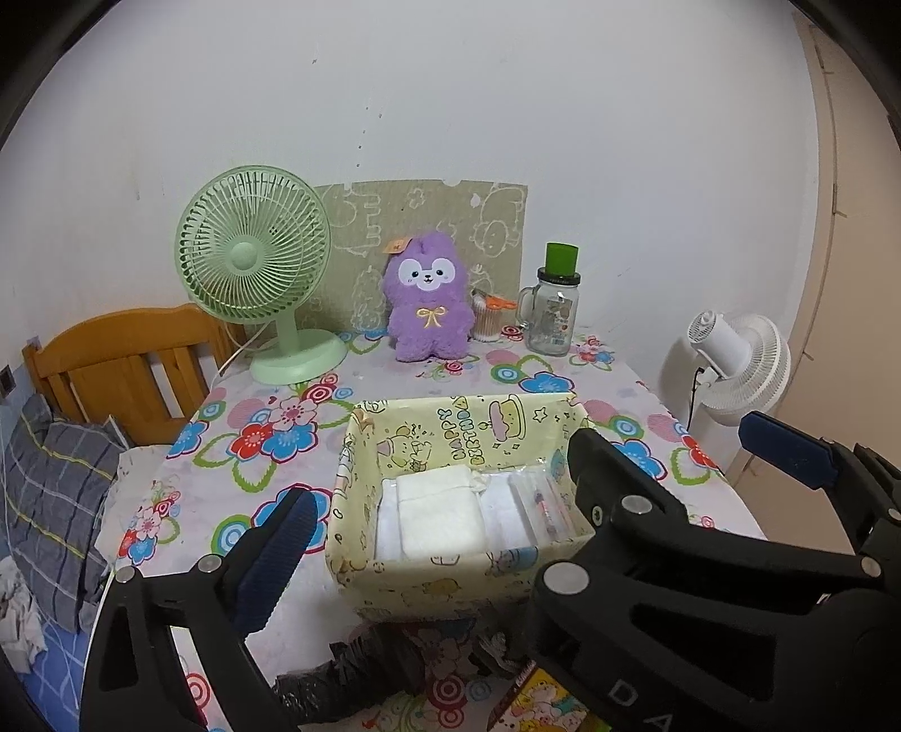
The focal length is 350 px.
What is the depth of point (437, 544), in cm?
25.1
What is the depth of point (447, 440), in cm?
30.8
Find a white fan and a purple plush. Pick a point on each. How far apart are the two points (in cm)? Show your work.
White fan: pixel (746, 352), depth ≈ 58.3 cm
Purple plush: pixel (423, 283), depth ≈ 52.8 cm
Offset in the image plane ≈ 72.5 cm
Depth offset = 58.3 - 52.8 = 5.5 cm
Straight-line distance = √(offset in the image plane² + depth offset²) = √(72.5² + 5.5²) = 72.7 cm
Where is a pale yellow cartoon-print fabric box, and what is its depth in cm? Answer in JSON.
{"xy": [395, 438], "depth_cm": 30.2}
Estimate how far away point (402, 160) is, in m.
0.50
